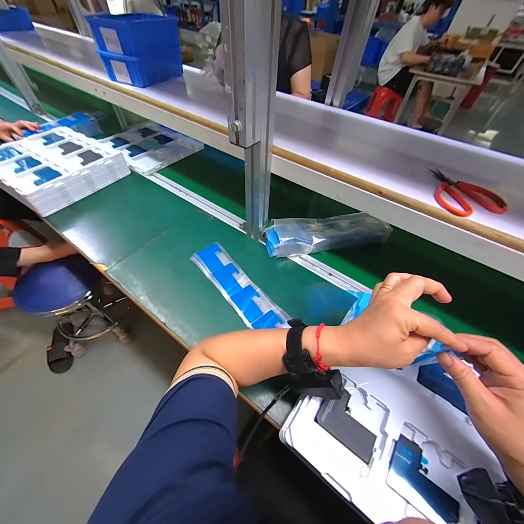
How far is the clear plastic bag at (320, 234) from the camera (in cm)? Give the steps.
Opposite edges: (264, 239), (392, 229)
Actual size: about 33.9 cm
Apparent size = sqrt((392 - 264)^2 + (239 - 229)^2) = 128 px
Focal length: about 230 px
Depth = focal length * actual size / apparent size = 230 * 33.9 / 128 = 60.9 cm
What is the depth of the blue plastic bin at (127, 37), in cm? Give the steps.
Opposite edges: (93, 36), (178, 34)
Actual size: about 22.3 cm
Apparent size = sqrt((178 - 93)^2 + (36 - 34)^2) = 85 px
Depth = focal length * actual size / apparent size = 230 * 22.3 / 85 = 60.3 cm
